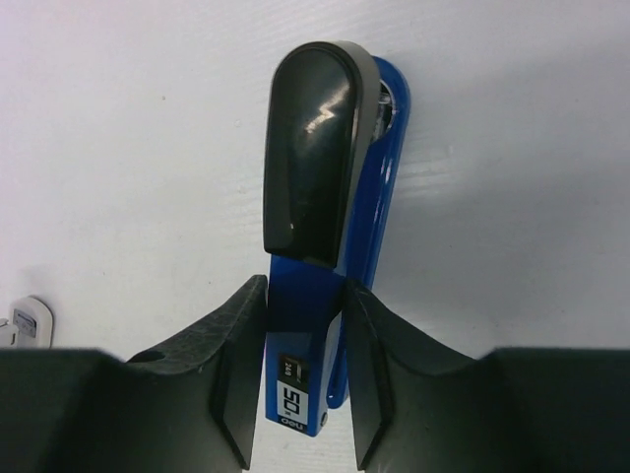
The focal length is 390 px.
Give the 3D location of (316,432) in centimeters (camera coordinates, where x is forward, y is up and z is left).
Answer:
(15.4, -7.8, -0.1)

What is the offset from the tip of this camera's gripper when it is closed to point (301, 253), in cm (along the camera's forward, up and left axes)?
(-3.0, 1.3, 0.1)

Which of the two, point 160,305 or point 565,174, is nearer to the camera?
point 565,174

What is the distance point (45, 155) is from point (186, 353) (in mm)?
206

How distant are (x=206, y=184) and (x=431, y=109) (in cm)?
10.8

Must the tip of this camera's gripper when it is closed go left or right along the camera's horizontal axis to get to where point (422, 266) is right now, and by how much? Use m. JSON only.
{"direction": "right", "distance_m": 0.048}

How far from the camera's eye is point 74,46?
0.199 meters

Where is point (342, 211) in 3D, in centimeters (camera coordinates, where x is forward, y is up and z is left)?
(11.0, 0.7, -0.8)

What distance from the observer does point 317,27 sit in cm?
15.7

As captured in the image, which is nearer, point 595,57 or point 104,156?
point 595,57

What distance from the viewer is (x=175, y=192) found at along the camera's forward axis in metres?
0.194

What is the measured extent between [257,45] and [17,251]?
20.2cm

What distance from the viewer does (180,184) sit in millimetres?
192

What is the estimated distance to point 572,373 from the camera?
3.2cm

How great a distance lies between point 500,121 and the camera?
0.142 m

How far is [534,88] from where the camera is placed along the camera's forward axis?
136mm

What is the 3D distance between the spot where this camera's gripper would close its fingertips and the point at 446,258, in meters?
0.058

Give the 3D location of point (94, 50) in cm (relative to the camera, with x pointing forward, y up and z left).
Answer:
(19.5, 9.4, 11.1)

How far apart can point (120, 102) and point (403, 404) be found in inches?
7.88

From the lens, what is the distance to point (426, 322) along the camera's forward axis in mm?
164

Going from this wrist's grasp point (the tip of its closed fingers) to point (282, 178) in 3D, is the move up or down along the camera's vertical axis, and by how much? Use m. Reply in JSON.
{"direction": "up", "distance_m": 0.035}

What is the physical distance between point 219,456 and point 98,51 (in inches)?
7.97

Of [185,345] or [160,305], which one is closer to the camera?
[185,345]

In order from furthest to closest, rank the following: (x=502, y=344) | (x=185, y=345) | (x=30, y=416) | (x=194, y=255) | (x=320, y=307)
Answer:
(x=194, y=255)
(x=502, y=344)
(x=320, y=307)
(x=185, y=345)
(x=30, y=416)

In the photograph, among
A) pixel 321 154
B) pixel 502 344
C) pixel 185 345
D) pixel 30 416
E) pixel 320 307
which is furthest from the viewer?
pixel 502 344

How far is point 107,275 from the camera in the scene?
0.220 m

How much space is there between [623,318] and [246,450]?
13.9 cm
